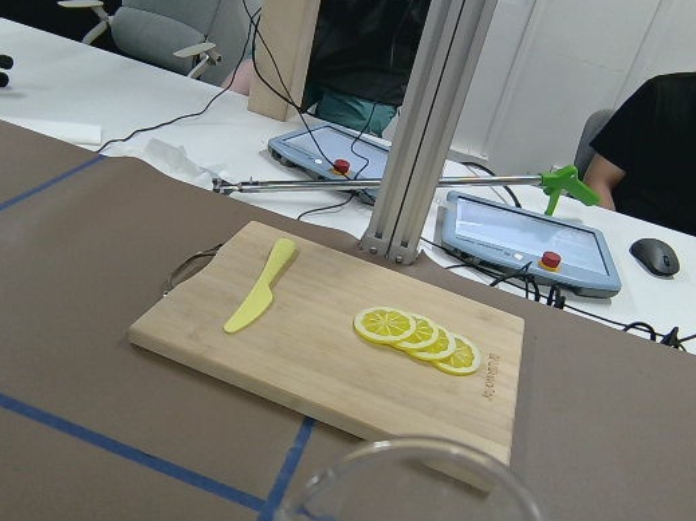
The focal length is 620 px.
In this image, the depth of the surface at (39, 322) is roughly 53 centimetres.
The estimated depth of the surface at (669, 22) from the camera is 221 centimetres.
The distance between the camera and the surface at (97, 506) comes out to 40 centimetres.
